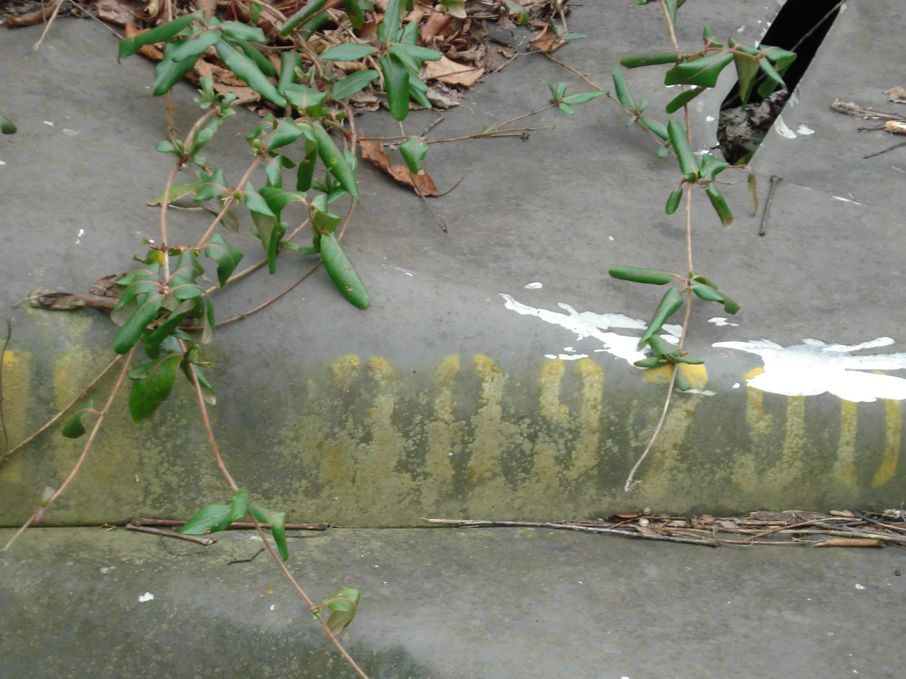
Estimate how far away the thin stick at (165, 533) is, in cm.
180.9
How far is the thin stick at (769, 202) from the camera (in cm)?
197.9
